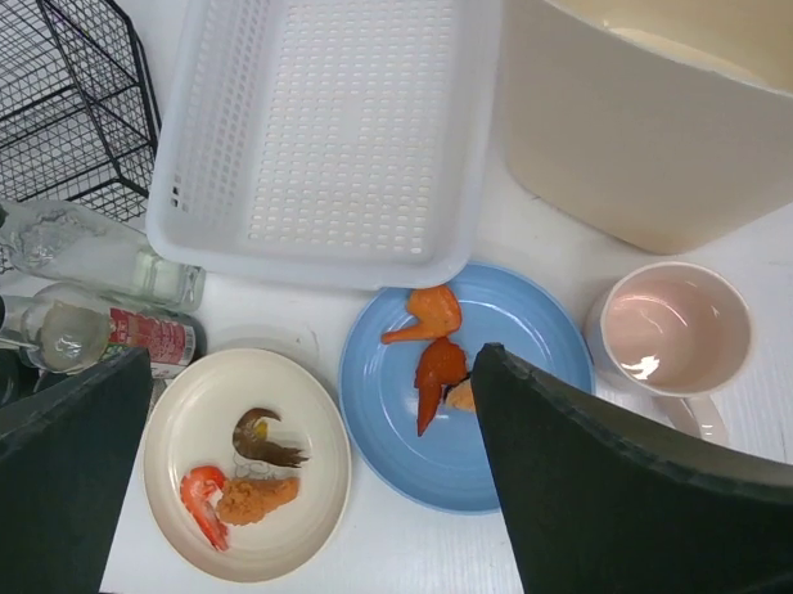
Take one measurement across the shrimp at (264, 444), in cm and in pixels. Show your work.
Actual span ≈ 5.5 cm
Edge pixels: (245, 414), (279, 466)
Span in pixels = √((279 - 245)² + (466 - 414)²) = 62 px
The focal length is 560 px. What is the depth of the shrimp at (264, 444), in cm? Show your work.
Distance = focal length × actual span / span in pixels = 560 × 5.5 / 62 = 49.7 cm
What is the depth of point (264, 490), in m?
0.472
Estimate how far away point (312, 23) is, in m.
0.569
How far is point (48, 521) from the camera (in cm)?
9.3
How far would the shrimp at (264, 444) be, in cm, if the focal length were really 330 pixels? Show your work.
Distance = focal length × actual span / span in pixels = 330 × 5.5 / 62 = 29.3 cm
